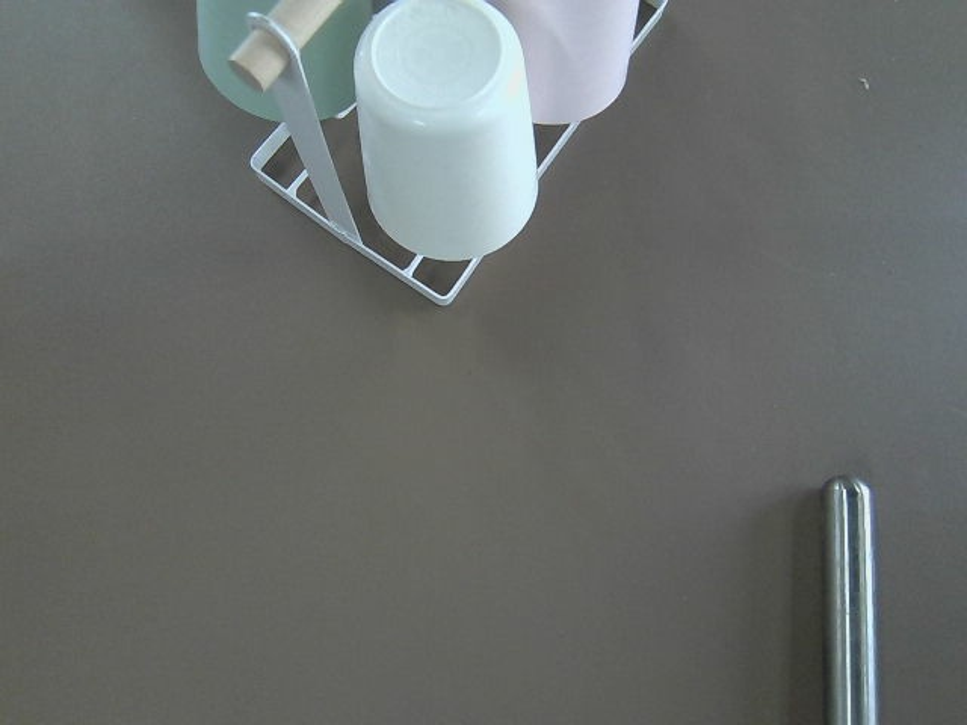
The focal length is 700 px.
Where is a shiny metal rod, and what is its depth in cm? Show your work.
Pixel: (848, 499)
Edges: (825, 600), (873, 600)
Size in the image = 873 - 825 = 48 px
Actual size ≈ 2.3 cm
Distance = focal length * actual size / size in the image = 700 * 2.3 / 48 = 33.5 cm
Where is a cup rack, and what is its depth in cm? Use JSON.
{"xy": [343, 218], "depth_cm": 35.5}
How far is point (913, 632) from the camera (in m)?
0.365
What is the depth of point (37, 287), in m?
0.377
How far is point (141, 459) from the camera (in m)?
0.364
